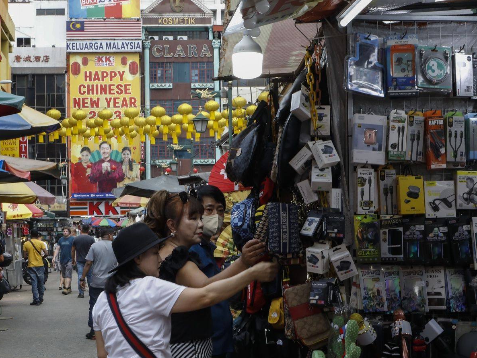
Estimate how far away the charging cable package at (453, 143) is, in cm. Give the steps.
Edges: (453, 111), (456, 167)
Real span ≈ 37.1 cm
Span in pixels = √((456 − 453)² + (167 − 111)²) = 56 px
Focal length ≈ 790 px
Distance = focal length × real span / span in pixels = 790 × 37.1 / 56 = 523.4 cm
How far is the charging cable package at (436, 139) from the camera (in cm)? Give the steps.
Edges: (433, 110), (436, 169)
Real span ≈ 38.6 cm
Span in pixels = √((436 − 433)² + (169 − 110)²) = 59 px
Distance = focal length × real span / span in pixels = 790 × 38.6 / 59 = 516.8 cm
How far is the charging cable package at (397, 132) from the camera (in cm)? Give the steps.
Edges: (398, 109), (396, 161)
Real span ≈ 33.8 cm
Span in pixels = √((398 − 396)² + (161 − 109)²) = 52 px
Distance = focal length × real span / span in pixels = 790 × 33.8 / 52 = 513.5 cm
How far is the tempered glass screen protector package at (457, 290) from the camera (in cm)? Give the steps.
Edges: (455, 268), (457, 312)
Real span ≈ 28.9 cm
Span in pixels = √((457 − 455)² + (312 − 268)²) = 44 px
Distance = focal length × real span / span in pixels = 790 × 28.9 / 44 = 518.9 cm
